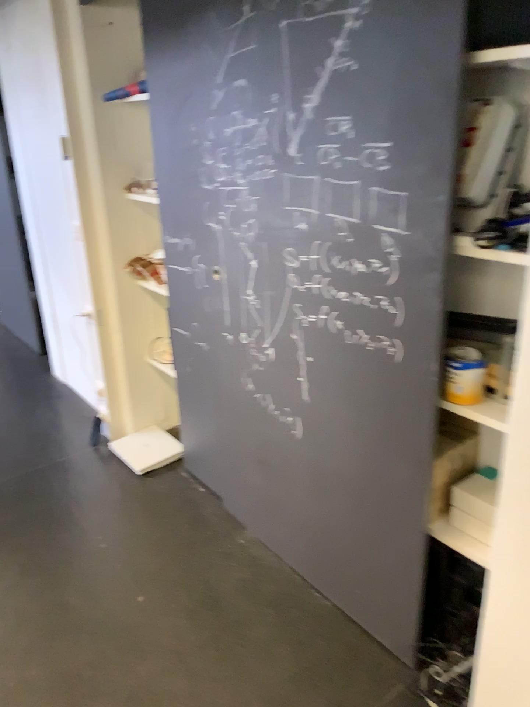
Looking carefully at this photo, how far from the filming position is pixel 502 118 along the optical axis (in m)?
1.33

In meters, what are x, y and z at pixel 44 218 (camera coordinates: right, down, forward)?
(-1.30, -0.79, 3.42)

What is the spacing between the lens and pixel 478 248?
1.31 meters

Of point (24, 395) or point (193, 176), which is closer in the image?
point (193, 176)

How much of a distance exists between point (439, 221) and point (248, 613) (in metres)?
1.43

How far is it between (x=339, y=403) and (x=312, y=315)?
272mm

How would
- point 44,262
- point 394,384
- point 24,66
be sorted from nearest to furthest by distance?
1. point 394,384
2. point 24,66
3. point 44,262

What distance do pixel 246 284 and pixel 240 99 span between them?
1.88 feet

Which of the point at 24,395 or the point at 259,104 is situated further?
the point at 24,395

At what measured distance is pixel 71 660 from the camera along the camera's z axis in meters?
1.84

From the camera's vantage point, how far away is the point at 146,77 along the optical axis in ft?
7.38

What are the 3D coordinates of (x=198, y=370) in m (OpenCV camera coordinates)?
(-0.28, 0.07, 2.45)

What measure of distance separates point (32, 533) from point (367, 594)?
4.55ft

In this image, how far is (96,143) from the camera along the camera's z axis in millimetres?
2571

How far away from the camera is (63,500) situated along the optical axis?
261 centimetres

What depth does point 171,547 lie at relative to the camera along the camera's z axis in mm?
2302

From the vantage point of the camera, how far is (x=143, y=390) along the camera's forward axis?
306cm

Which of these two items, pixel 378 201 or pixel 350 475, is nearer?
pixel 378 201

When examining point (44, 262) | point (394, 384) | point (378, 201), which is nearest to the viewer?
point (378, 201)

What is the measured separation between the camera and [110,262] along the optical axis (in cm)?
276

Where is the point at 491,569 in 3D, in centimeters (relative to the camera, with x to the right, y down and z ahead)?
(53, 51, 139)

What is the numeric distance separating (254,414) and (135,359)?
3.53 ft

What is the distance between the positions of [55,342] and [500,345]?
301cm
